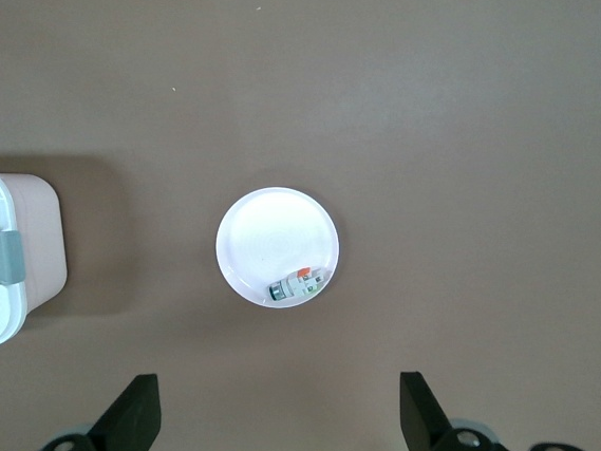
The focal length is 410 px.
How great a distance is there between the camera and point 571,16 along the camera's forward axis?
0.555 metres

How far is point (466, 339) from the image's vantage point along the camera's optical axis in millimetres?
632

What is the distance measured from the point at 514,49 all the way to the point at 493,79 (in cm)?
4.9

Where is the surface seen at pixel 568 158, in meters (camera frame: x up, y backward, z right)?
(0.096, -0.583, 0.389)

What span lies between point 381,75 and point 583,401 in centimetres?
60.0

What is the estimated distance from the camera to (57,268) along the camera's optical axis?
2.021 ft

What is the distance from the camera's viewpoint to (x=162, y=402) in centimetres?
68.0

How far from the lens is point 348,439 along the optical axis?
26.37 inches

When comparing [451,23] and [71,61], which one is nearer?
[451,23]

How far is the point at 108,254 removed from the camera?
64.7cm

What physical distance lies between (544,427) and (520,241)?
313 mm

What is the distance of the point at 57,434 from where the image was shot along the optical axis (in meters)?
0.701

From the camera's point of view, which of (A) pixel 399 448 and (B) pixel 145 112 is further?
(A) pixel 399 448

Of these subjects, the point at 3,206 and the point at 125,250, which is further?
the point at 125,250

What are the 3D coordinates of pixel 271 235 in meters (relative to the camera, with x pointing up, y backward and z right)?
(-0.015, -0.624, -0.043)

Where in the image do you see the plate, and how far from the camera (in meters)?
[274, 230], 0.623 meters

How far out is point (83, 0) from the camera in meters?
0.594

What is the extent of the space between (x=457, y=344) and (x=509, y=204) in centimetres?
23.0
